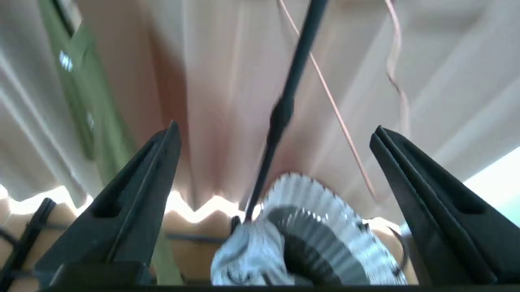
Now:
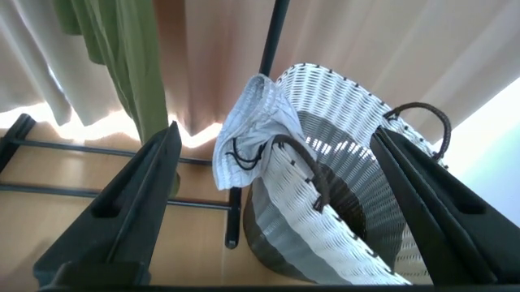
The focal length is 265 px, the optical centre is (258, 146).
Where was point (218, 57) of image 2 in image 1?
[218, 155]
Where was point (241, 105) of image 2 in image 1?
[233, 242]
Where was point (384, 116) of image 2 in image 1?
[356, 227]
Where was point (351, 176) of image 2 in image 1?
[332, 261]
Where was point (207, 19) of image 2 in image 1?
[208, 134]
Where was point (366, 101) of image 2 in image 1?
[342, 211]
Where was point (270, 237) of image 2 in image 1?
out of view
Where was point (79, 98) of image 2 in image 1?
[95, 183]
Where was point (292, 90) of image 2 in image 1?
[281, 194]
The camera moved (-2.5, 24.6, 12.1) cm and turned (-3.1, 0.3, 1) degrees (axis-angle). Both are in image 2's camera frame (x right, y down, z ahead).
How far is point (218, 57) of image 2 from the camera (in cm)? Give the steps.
Match in image 1: (218, 155)
Lens distortion: small
Corrected for the turn = (218, 155) rotated by (3.1, -0.3, -1) degrees = (217, 141)
Disparity in y = 141 - 57 = 84 px
Pixels from centre = 141 - 146 = -5 px
Depth = (focal length * move down - pixels from centre * move ahead) / disparity = (265 * 24.6 - (-5) * 12.1) / 84 = (6519 - (-60.5)) / 84 = 6579.5 / 84 = 78.3 cm
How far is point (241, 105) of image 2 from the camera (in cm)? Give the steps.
Match in image 1: (233, 242)
Lens distortion: small
Corrected for the turn = (233, 242) rotated by (3.1, -0.3, -1) degrees = (234, 227)
Disparity in y = 227 - 105 = 122 px
Pixels from centre = 227 - 146 = 81 px
Depth = (focal length * move down - pixels from centre * move ahead) / disparity = (265 * 24.6 - 81 * 12.1) / 122 = (6519 - 980.1) / 122 = 5538.9 / 122 = 45.4 cm
